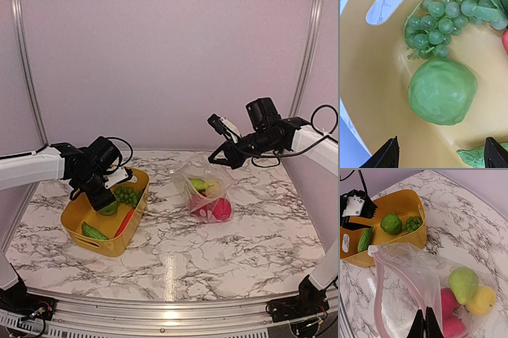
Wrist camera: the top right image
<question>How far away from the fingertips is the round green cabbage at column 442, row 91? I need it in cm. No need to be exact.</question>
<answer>5cm.</answer>
